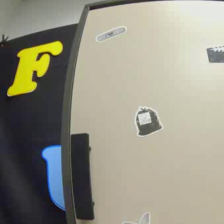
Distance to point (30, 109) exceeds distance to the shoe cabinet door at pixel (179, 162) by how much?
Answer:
65.3 cm
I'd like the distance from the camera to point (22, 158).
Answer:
87.5 cm
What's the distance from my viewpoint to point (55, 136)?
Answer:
86.8 cm
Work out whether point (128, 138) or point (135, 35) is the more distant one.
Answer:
Point (135, 35)
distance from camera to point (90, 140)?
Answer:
33.8 cm
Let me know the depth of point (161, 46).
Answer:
35.5 cm
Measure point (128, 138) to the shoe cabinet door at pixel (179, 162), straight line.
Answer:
8.6 cm
